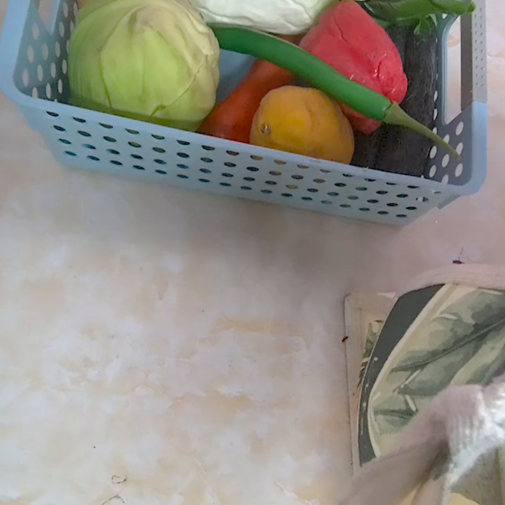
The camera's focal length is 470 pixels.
(1) Given that the blue basket located at [100, 141] won't move, must the red pepper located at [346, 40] go left or right to reach it?
a. left b. right
Solution: a
(2) Do you think the red pepper is narrow enough for the gripper fingers if they open to 0.9 inches?
a. No b. Yes
Solution: a
(3) Going by the photo, to move the red pepper to where the green cabbage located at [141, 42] is, would you go right or left?
a. left b. right
Solution: a
(4) In the image, should the blue basket located at [100, 141] move up or down to reach the green cabbage?
a. down b. up
Solution: b
(5) In the frame, which way do you look from the blue basket located at [100, 141] to find the red pepper: down or up?
a. down b. up
Solution: b
